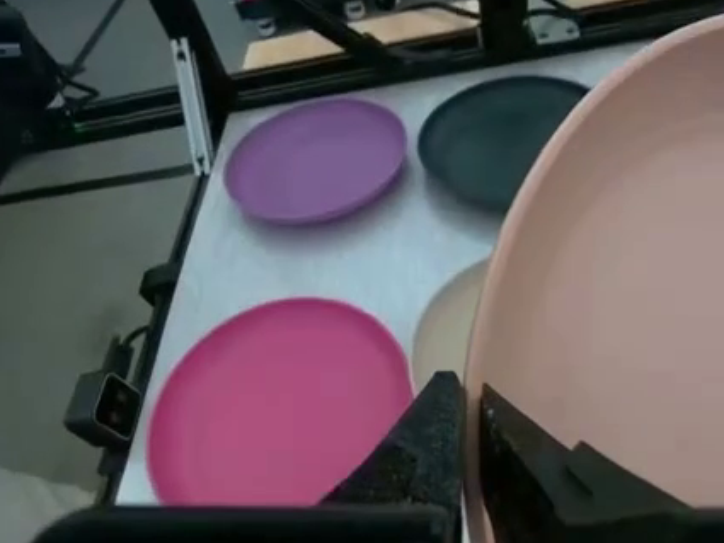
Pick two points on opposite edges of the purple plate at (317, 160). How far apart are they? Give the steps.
True size ≈ 19.0 cm
Edges: (228, 191), (404, 132)
Size in pixels = √((404 - 228)² + (191 - 132)²) = 186 px
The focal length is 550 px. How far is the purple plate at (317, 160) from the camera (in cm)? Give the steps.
Depth = focal length × true size / size in pixels = 550 × 19.0 / 186 = 56.2 cm
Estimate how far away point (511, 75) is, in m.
0.628
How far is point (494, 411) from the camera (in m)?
0.086
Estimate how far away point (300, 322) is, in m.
0.452
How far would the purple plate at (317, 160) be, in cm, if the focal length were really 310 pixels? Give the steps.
Depth = focal length × true size / size in pixels = 310 × 19.0 / 186 = 31.7 cm
